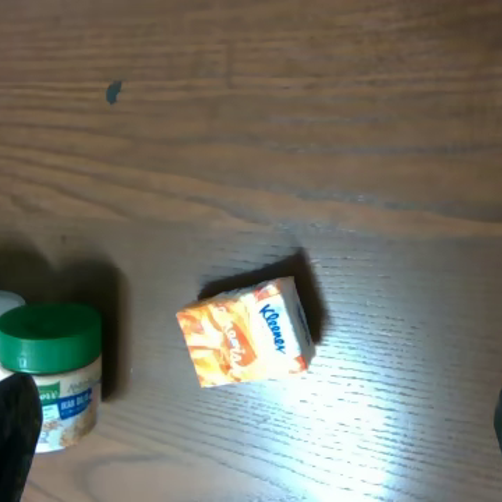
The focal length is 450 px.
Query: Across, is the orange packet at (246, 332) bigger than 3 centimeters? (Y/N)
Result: Y.
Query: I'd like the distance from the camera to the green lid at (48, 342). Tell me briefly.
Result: Estimated at 27.7 centimeters.
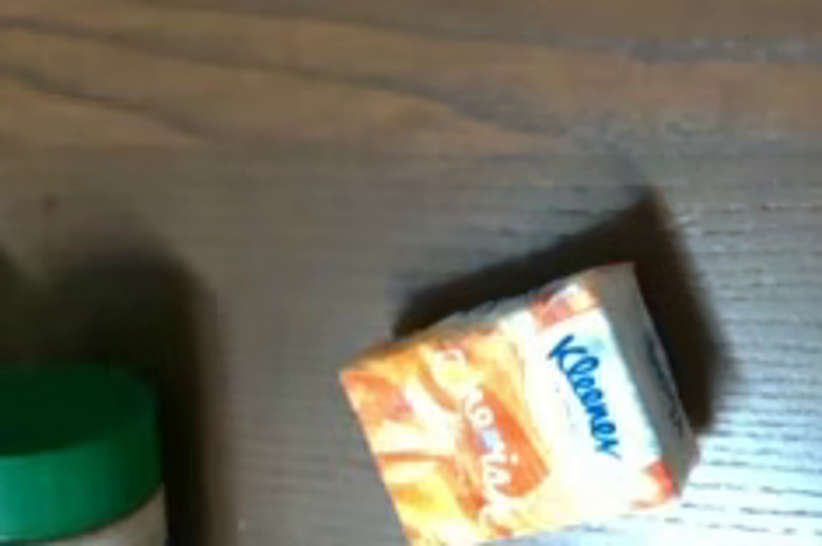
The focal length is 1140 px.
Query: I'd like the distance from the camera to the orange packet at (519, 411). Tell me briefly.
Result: Estimated at 25.4 centimeters.
